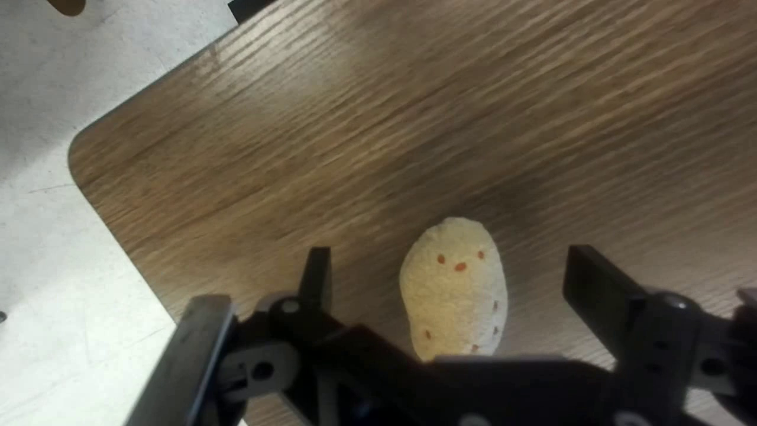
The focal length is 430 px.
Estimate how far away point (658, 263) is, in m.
0.18
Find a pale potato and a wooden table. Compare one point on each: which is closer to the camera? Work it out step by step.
Pale potato: at (454, 296), depth ≈ 15.9 cm
Wooden table: at (237, 194), depth ≈ 19.2 cm
Comparison: 15.9 < 19.2
Answer: pale potato
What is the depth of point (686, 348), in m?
0.09
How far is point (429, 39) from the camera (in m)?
0.17
